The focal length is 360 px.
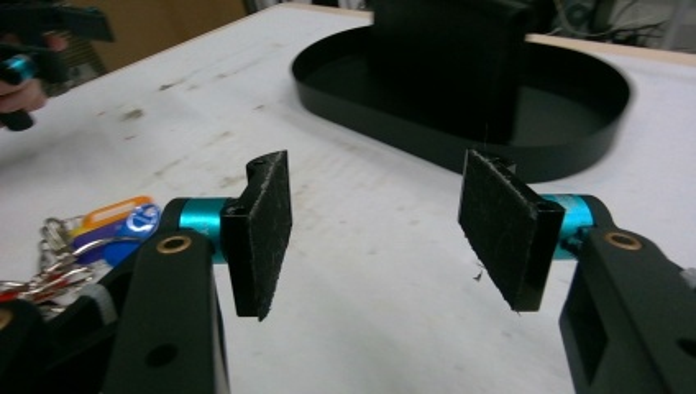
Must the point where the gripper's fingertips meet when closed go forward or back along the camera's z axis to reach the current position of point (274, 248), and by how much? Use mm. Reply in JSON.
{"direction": "back", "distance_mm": 22}

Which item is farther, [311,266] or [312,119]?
[312,119]

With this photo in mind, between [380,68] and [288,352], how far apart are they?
0.941 feet

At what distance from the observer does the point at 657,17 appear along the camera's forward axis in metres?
1.714

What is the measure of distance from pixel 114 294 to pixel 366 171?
0.669 feet

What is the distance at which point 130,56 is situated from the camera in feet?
5.573

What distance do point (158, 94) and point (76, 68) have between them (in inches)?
83.70

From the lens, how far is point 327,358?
0.546 feet

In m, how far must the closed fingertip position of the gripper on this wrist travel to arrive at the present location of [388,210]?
0.119

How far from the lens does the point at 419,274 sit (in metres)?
0.192

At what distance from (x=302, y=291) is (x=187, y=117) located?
0.267 m

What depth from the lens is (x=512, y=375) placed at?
0.149 m

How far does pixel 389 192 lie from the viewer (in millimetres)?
242

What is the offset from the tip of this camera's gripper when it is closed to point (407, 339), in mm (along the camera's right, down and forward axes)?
(19, 60, 55)

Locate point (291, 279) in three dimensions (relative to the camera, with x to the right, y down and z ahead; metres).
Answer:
(-0.032, 0.047, 0.203)

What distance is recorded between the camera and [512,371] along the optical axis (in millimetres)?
150

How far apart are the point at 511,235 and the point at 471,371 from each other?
98mm

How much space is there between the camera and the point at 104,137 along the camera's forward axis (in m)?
0.371

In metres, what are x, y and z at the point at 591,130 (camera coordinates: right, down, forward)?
(0.177, -0.048, 0.257)

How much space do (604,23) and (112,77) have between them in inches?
69.92

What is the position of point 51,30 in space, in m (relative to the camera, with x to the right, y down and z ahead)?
(-0.253, -0.142, 0.303)

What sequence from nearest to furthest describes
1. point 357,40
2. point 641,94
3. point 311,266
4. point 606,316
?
point 606,316 → point 311,266 → point 641,94 → point 357,40

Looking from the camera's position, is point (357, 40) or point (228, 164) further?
point (357, 40)

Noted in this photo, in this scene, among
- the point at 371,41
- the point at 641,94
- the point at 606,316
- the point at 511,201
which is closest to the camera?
the point at 606,316

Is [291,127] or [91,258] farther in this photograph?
[291,127]

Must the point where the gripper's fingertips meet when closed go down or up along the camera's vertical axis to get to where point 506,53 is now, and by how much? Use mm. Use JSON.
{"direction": "up", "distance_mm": 92}

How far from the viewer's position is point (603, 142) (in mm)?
216
